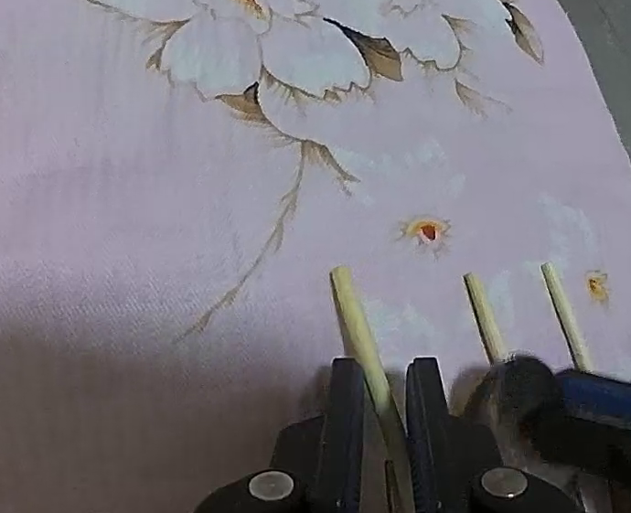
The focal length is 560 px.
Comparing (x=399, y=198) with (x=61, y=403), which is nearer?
(x=61, y=403)

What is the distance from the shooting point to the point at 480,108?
191mm

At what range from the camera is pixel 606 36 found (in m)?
0.658

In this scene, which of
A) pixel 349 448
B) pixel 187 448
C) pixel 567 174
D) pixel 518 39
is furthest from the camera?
pixel 518 39

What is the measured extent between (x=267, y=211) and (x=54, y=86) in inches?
2.55

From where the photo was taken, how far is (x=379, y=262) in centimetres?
14.7

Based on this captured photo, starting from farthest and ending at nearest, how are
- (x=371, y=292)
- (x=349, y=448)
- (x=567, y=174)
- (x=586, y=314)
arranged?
(x=567, y=174) > (x=586, y=314) > (x=371, y=292) > (x=349, y=448)

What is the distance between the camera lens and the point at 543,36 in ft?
0.764

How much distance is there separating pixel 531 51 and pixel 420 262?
13.2 cm

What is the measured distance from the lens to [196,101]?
5.68 inches

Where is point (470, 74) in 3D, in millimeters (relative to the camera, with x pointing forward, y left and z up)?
(196, -57, 68)

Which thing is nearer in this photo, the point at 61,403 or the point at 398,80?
the point at 61,403

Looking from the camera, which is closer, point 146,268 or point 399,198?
point 146,268

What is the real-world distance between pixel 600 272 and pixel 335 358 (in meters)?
0.115

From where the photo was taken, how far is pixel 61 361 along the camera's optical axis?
0.353 ft

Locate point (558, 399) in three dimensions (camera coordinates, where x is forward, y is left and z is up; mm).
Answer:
(126, -59, -36)

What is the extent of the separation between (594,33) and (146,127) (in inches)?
29.36

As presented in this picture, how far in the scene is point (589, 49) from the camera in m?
0.688

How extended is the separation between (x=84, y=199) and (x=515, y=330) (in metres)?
0.121

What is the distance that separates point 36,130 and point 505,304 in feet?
0.446

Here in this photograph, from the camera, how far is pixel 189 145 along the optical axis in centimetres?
13.8

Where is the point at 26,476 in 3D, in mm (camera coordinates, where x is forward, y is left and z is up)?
(96, 59, -44)

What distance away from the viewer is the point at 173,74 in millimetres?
145
